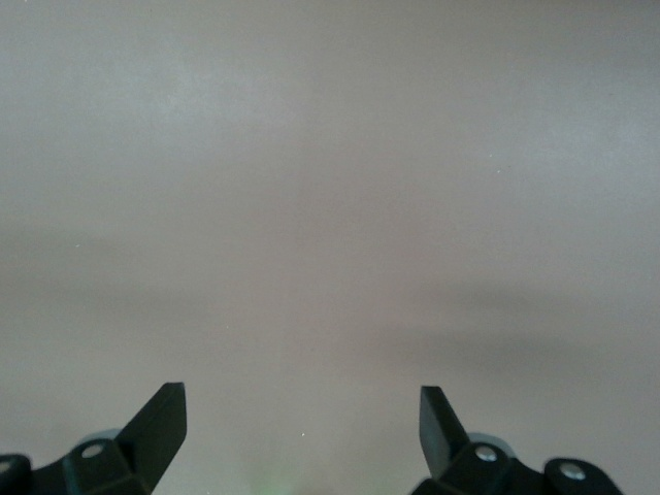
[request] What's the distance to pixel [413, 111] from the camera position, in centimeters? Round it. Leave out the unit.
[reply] 52
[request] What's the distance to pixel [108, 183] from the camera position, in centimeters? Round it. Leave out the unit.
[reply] 55
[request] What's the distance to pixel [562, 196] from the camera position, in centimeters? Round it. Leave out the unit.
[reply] 53
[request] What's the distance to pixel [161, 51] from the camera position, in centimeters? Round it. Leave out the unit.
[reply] 52
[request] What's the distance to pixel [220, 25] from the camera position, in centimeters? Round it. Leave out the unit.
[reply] 51
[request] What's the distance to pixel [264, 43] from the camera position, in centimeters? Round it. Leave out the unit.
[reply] 51
